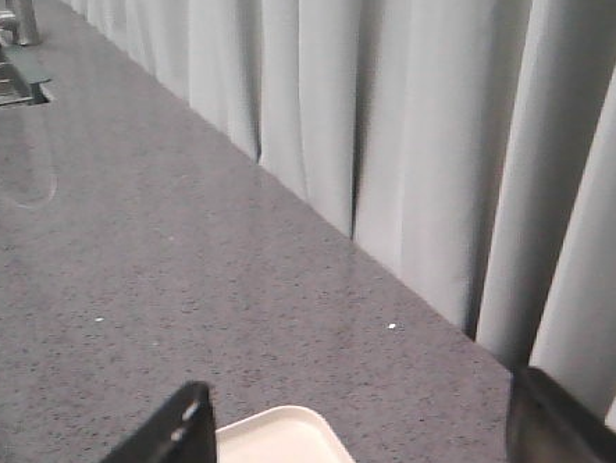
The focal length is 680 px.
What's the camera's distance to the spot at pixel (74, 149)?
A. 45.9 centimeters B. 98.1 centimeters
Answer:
B
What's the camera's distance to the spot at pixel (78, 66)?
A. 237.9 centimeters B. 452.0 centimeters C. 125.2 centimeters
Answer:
C
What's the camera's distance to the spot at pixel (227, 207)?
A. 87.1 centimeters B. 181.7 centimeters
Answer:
A
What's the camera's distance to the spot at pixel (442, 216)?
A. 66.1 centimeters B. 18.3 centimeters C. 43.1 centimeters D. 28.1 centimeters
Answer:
A
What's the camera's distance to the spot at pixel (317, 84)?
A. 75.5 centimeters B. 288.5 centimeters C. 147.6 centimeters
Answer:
A
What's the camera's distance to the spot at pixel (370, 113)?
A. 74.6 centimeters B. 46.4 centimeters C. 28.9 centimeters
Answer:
A
